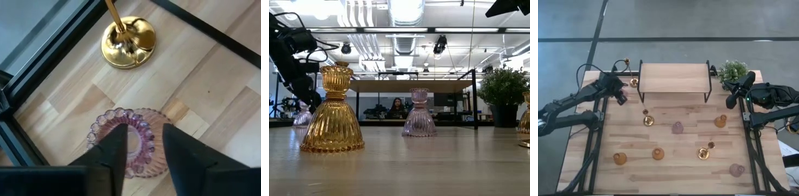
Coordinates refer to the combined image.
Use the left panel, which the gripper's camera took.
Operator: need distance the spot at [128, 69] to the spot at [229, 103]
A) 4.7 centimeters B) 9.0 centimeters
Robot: B) 9.0 centimeters
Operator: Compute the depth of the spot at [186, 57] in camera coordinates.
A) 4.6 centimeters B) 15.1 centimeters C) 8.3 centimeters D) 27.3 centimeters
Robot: B) 15.1 centimeters
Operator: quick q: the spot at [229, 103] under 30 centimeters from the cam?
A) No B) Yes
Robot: B) Yes
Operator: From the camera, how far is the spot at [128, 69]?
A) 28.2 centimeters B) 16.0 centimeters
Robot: B) 16.0 centimeters
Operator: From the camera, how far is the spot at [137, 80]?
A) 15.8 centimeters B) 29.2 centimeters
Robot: A) 15.8 centimeters
